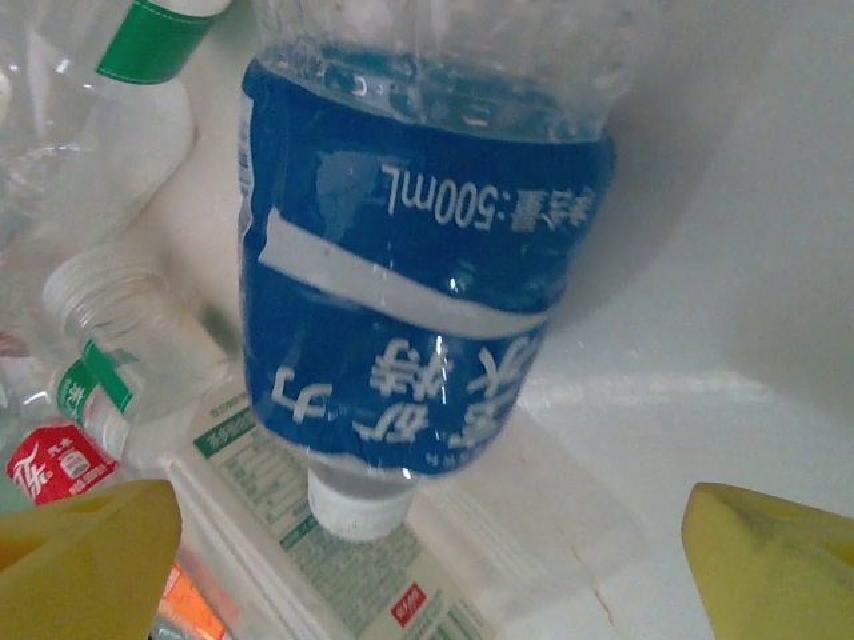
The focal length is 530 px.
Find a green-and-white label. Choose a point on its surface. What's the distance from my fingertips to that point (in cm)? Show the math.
Where the fingertips would meet: pixel (432, 507), depth ≈ 9.4 cm
Green-and-white label: pixel (155, 40), depth ≈ 12.1 cm
Ahead = object depth − fingertip depth = 12.1 − 9.4 = 2.7 cm
Right of the fingertips ≈ -6.4 cm
Down from the fingertips ≈ -9.9 cm
Total distance = √(ahead² + right² + down²) = √(2.7² + (-6.4)² + (-9.9)²) = 12.1 cm
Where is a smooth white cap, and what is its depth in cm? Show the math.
Location: (356, 519)
Edges: (310, 502), (404, 517)
Size in pixels = √((404 − 310)² + (517 − 502)²) = 95 px
Physical size ≈ 2.5 cm
Depth = focal length × physical size ÷ size in pixels = 530 × 2.5 ÷ 95 = 13.9 cm
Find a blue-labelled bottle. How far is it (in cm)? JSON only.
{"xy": [429, 147], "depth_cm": 6.5}
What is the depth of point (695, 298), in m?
0.107
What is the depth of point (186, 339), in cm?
19.3
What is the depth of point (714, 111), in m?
0.093
